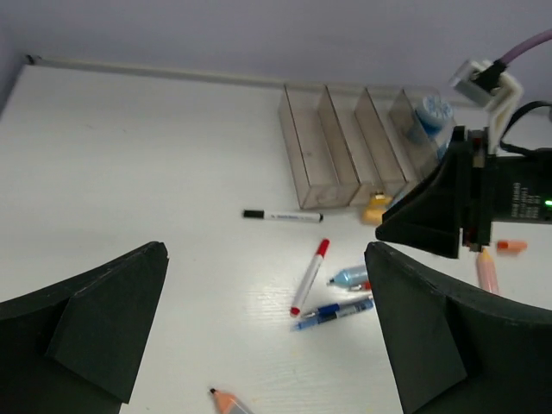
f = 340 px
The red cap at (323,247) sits 35.3 cm from the gripper's fingertips.
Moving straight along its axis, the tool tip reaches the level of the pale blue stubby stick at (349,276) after 14.5 cm.
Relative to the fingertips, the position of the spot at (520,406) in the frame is lower.
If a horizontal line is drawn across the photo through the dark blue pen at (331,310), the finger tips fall above it.
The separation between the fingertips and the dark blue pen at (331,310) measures 32.7 cm.
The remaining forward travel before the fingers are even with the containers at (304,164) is 29.5 cm.
